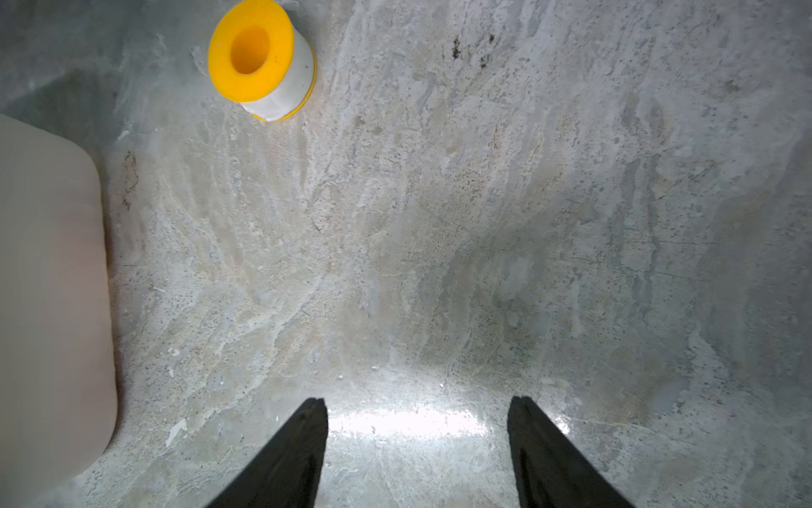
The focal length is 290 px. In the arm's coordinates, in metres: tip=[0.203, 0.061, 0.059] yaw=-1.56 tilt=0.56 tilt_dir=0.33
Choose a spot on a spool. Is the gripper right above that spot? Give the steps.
Spool: pixel (260, 55)
Where the gripper would land: (433, 363)
Offset right in the picture ≈ -0.104 m
Offset up in the picture ≈ 0.166 m
Picture right, in the arm's axes = (cos(yaw), sin(yaw)) = (cos(-1.56), sin(-1.56)) = (0.011, -1.000)
Picture up, in the arm's axes = (-sin(yaw), cos(yaw)) = (1.000, 0.011)
Move = offset right × picture right + offset up × picture up = -0.104 × (0.011, -1.000) + 0.166 × (1.000, 0.011) = (0.165, 0.106) m
Target = tip + move = (0.203, 0.061) + (0.165, 0.106) = (0.368, 0.167) m
Distance to move = √(0.165² + 0.106²) = 0.196 m
Lined up (within 0.02 m)? 0.196 ≥ 0.02, so no
